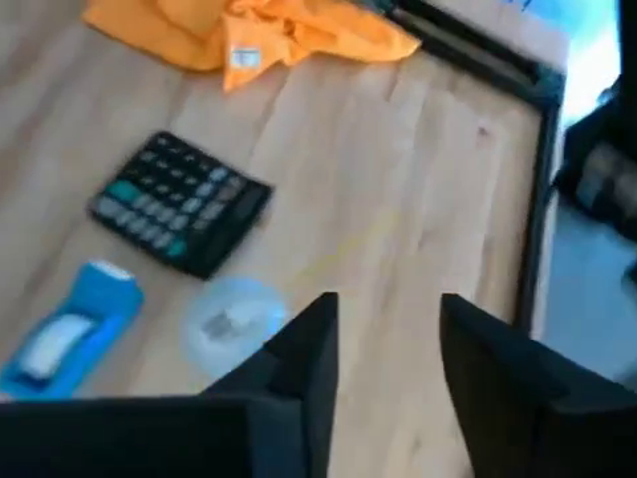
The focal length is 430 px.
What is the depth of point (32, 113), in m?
0.425
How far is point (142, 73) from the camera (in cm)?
47.4
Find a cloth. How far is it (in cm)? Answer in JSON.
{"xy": [239, 35], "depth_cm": 47.2}
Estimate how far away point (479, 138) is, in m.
0.604
